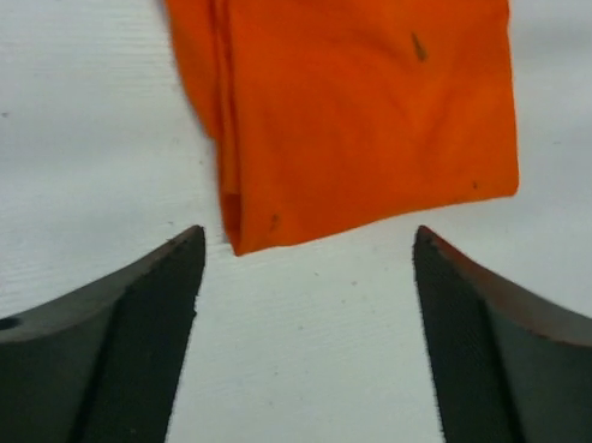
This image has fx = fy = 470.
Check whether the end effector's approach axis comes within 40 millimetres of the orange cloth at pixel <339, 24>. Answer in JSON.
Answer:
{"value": true}
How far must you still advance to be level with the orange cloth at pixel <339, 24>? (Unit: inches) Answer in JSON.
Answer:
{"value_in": 6.7}
